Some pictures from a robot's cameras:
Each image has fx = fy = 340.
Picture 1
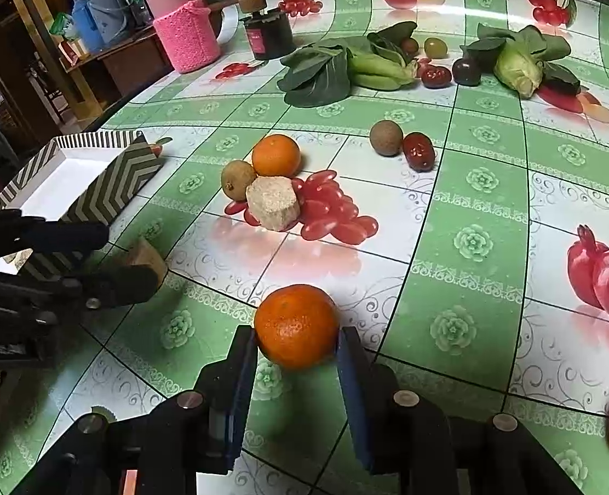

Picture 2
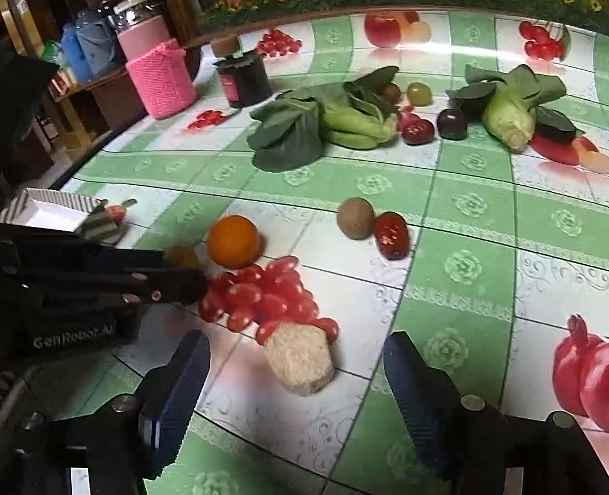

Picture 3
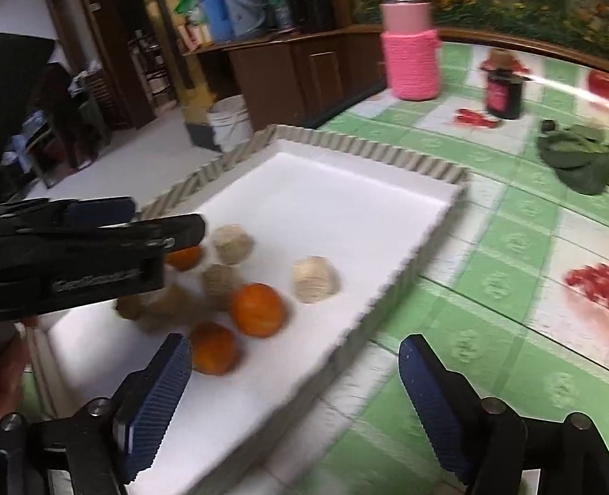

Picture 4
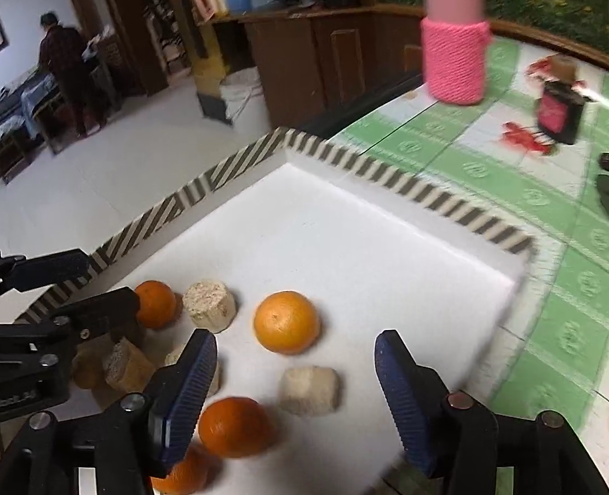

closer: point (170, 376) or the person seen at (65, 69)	Point (170, 376).
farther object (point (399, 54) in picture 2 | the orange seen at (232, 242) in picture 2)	Point (399, 54) in picture 2.
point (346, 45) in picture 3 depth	1.268 m.
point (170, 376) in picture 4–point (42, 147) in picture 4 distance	4.318 m.
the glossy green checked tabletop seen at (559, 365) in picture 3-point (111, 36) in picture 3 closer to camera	The glossy green checked tabletop seen at (559, 365) in picture 3.
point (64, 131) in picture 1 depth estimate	2.984 m.
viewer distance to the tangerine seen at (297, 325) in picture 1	0.111 m.
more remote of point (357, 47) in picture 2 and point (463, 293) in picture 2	Point (357, 47) in picture 2.
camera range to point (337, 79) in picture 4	1.319 m.
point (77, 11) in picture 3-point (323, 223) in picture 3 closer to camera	Point (323, 223) in picture 3.
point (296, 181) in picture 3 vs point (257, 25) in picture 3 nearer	Point (296, 181) in picture 3.
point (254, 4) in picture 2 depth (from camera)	1.026 m.
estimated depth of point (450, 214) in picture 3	0.217 m.
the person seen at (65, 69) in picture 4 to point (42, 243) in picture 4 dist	1.875 m.
